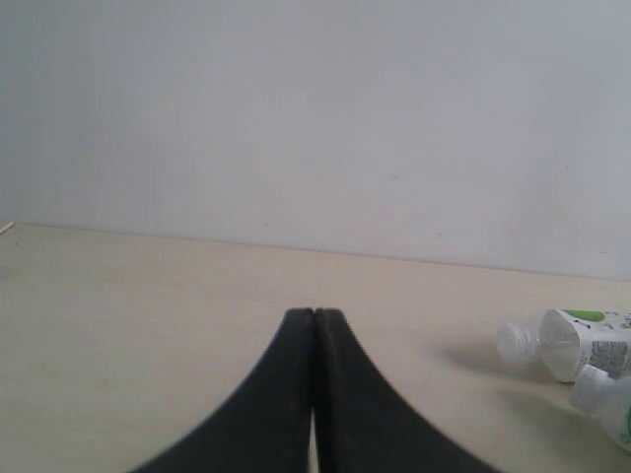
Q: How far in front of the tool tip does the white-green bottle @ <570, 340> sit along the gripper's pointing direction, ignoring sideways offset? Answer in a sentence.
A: The axial distance from the jaws to the white-green bottle @ <570, 340> is 30.5 centimeters.
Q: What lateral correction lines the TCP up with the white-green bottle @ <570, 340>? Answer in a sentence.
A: The horizontal offset in the image from the tool tip to the white-green bottle @ <570, 340> is 24.9 centimeters right.
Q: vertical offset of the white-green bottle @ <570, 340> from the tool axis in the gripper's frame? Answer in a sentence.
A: The up/down move of the end effector in its own frame that lines it up with the white-green bottle @ <570, 340> is 21.2 centimeters down.
